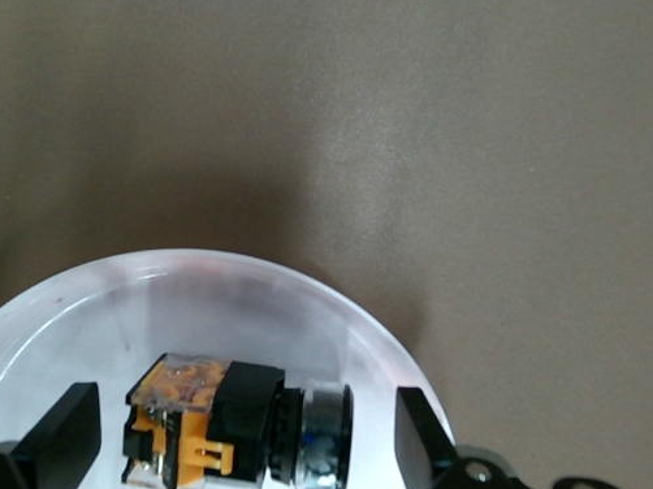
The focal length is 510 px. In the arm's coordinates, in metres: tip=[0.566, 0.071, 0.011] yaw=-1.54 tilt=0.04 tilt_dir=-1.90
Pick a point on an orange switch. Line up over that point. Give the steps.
Orange switch: at (237, 436)
Where the gripper would land: (252, 398)
Gap right in the image ~ -0.004 m
Gap up in the image ~ -0.001 m
Image right, in the arm's axes = (cos(yaw), sin(yaw)) = (cos(-1.54), sin(-1.54)) = (0.031, -1.000)
Image up, in the arm's axes = (-sin(yaw), cos(yaw)) = (1.000, 0.031)
Move = gap right * image right + gap up * image up = -0.004 * (0.031, -1.000) + (-0.001) * (1.000, 0.031) = (-0.001, 0.004) m
Target = tip + move = (0.566, 0.071) + (-0.001, 0.004) = (0.565, 0.075) m
Length of the move = sqrt((-0.001)**2 + 0.004**2) = 0.004 m
Lined up already (within 0.02 m)? 0.004 < 0.02, so yes
